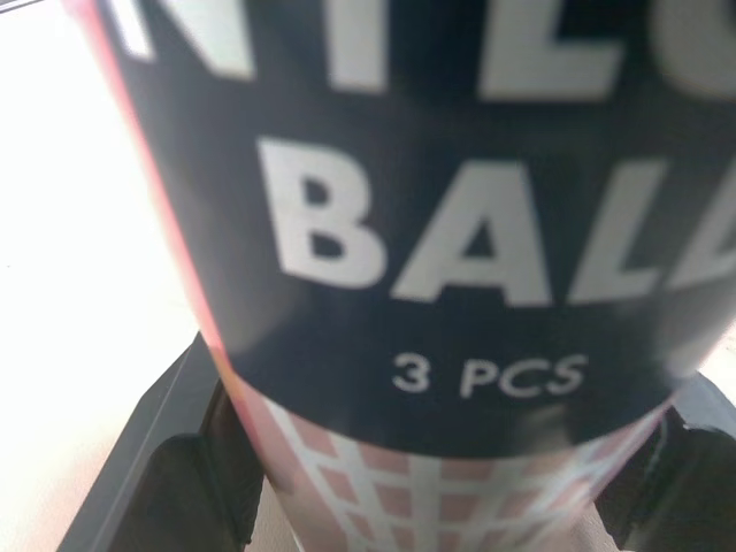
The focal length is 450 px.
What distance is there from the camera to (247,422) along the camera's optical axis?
6.3cm

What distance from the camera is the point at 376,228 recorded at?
54 mm

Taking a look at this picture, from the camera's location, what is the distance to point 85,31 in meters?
0.055

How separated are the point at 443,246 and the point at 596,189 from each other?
0.059 ft

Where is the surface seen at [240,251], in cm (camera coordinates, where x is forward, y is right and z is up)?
(6.3, -1.8, 0.3)

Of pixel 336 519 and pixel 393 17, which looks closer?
pixel 393 17

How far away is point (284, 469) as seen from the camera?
6.4 centimetres

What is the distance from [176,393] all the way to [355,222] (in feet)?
0.120

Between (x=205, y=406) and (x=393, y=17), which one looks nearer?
(x=393, y=17)

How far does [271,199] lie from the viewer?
2.21 inches

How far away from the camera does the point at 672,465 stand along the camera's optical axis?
62 millimetres

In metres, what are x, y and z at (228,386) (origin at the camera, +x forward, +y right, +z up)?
(0.061, -0.019, -0.015)

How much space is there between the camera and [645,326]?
61mm

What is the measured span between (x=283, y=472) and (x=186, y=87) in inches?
2.07

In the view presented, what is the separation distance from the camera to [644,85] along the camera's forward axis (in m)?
0.044

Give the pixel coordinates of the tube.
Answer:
(460, 289)

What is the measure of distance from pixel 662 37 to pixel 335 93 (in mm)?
32
